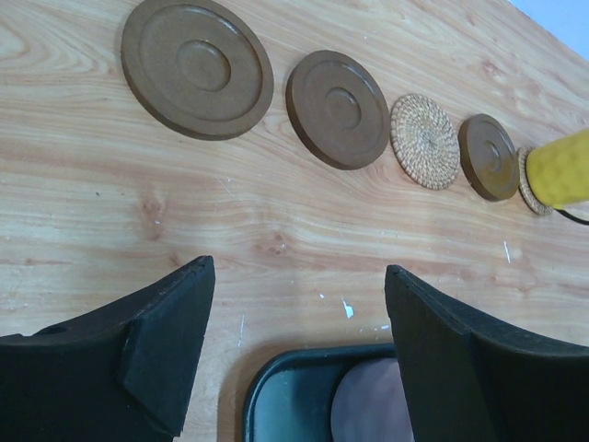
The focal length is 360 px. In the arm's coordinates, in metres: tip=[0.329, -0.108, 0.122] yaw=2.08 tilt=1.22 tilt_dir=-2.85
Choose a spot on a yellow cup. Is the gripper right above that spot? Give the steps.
Yellow cup: at (566, 168)
Going straight down, the gripper lands at: (216, 290)
Offset right in the picture ~ 0.396 m
Offset up in the picture ~ 0.168 m
Picture right, in the arm's axes = (cos(yaw), sin(yaw)) = (cos(2.08), sin(2.08)) = (-0.487, 0.873)
Picture up, in the arm's axes = (-sin(yaw), cos(yaw)) = (-0.873, -0.487)
Move = offset right * picture right + offset up * picture up = 0.396 * (-0.487, 0.873) + 0.168 * (-0.873, -0.487) = (-0.340, 0.264) m
New position = tip + move = (0.329, -0.108) + (-0.340, 0.264) = (-0.011, 0.156) m
Length of the move = sqrt((-0.340)**2 + 0.264**2) = 0.430 m
Lined up (within 0.02 m)? 0.430 >= 0.02, so no
